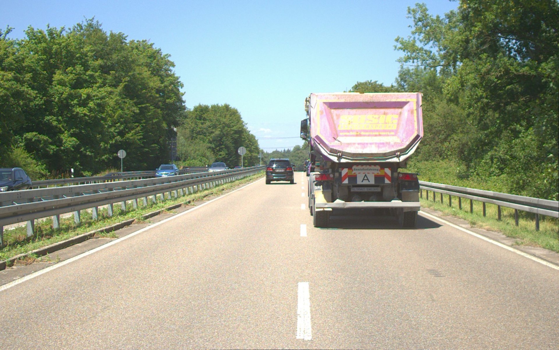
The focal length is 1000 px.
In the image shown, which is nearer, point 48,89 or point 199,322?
point 199,322

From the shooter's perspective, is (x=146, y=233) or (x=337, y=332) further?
(x=146, y=233)

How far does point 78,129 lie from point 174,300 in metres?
65.4

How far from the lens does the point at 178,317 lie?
1007 centimetres

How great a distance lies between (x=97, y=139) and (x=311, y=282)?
2563 inches

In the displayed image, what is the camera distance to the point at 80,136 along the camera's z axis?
248 feet

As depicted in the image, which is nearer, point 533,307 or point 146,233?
point 533,307

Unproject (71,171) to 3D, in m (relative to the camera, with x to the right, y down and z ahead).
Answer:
(-15.85, 0.04, 76.61)

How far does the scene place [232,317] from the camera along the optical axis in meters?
10.1

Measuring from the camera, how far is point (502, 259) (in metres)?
16.1

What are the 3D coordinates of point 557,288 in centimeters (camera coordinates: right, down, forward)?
(343, 142, 1221)

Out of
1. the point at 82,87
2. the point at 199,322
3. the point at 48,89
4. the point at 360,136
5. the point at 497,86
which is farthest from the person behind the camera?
the point at 82,87

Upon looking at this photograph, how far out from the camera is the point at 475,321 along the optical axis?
971 cm

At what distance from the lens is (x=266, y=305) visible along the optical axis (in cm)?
1090

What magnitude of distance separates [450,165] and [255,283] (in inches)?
2013

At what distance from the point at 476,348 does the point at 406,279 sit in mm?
4969

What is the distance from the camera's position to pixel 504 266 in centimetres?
1503

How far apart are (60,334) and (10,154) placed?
52835 mm

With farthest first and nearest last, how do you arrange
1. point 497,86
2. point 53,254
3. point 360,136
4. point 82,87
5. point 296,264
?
point 82,87 → point 497,86 → point 360,136 → point 53,254 → point 296,264

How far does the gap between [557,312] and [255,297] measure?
3387 millimetres

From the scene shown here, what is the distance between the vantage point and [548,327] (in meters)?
9.36

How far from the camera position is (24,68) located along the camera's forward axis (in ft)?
200

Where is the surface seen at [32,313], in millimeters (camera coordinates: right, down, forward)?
(-2502, 1440, 10188)
